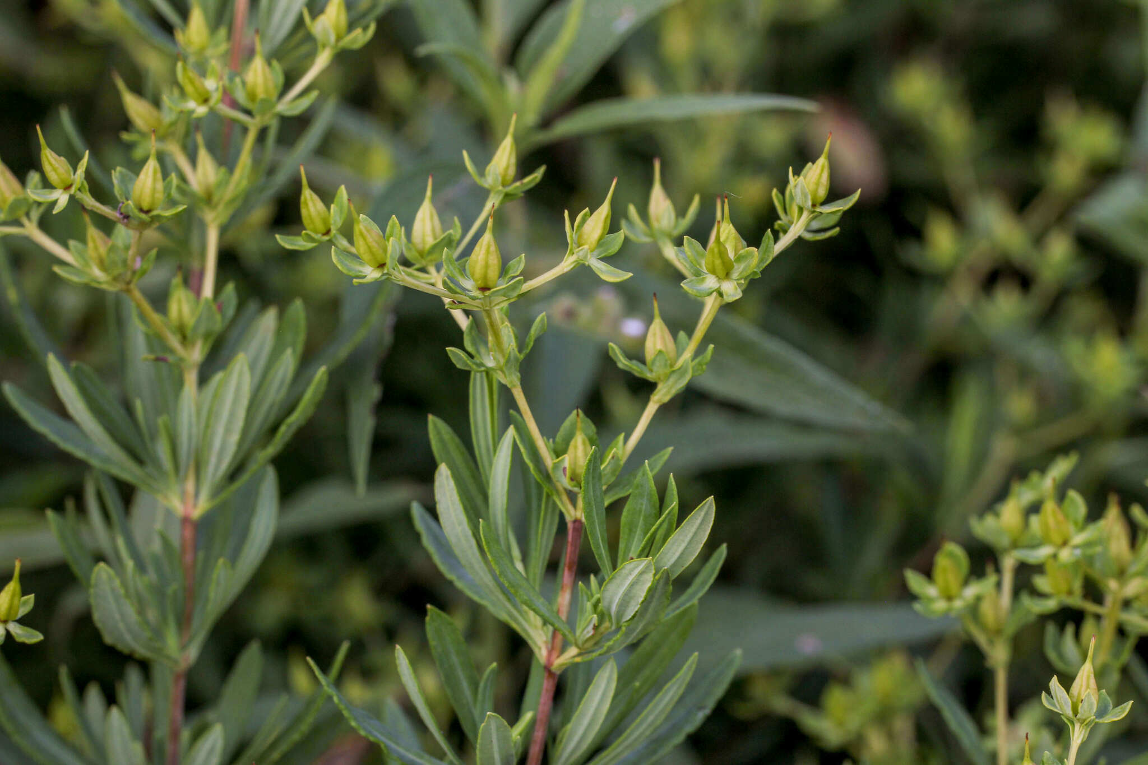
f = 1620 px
| farther from viewpoint pixel x=177, y=606 vs the green flower bud at x=1085, y=681 | Pixel x=177, y=606. |
| the green flower bud at x=1085, y=681 to pixel x=35, y=547 straight line | 19.7 centimetres. |
| depth order the green leaf at x=662, y=111 vs pixel x=303, y=287 - farther | Pixel x=303, y=287. |
| depth to the seed capsule at x=426, y=224 | 19.3 centimetres. |
| sensor-to-pixel x=970, y=457 distance | 40.0 centimetres. |
| depth to pixel x=35, y=547 | 30.5 centimetres. |
